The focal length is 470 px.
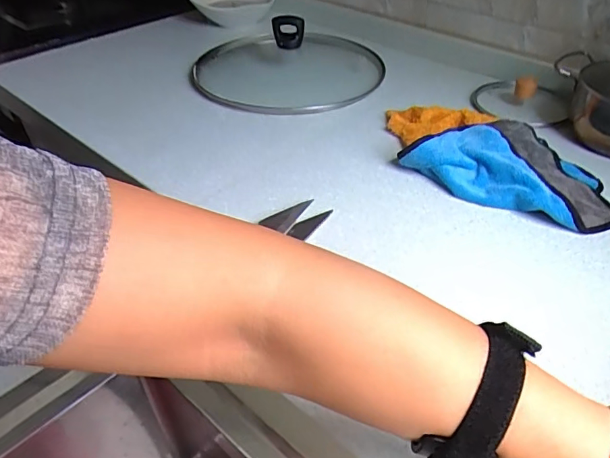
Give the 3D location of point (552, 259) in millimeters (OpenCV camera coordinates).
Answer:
(254, 31, 459)

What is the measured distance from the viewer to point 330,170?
59.6 cm

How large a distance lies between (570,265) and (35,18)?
1127mm

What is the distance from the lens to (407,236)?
1.608ft

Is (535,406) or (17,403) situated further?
(17,403)

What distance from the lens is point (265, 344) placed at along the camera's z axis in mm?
199

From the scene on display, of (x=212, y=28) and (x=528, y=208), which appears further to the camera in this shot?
(x=212, y=28)

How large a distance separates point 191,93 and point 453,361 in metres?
0.692

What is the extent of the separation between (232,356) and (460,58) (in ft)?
2.481

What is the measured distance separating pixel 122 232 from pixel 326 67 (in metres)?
0.707

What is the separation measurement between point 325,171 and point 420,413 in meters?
0.417

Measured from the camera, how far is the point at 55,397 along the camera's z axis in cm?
37.7

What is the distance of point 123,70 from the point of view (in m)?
0.904

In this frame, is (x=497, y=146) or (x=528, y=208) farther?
(x=497, y=146)

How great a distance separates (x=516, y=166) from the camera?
0.524 metres

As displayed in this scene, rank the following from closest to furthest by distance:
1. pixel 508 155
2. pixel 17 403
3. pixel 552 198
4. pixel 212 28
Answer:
pixel 17 403 → pixel 552 198 → pixel 508 155 → pixel 212 28

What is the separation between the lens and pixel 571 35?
697mm

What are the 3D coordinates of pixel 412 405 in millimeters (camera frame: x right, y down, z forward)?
(47, 77, 201)

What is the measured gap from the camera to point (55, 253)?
6.05 inches

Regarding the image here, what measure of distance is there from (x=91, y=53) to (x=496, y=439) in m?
0.959

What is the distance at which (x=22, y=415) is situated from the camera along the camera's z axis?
1.213 ft

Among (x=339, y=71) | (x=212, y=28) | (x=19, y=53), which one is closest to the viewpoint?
(x=339, y=71)

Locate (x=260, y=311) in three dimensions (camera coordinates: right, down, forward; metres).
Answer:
(-0.018, 0.033, 0.190)
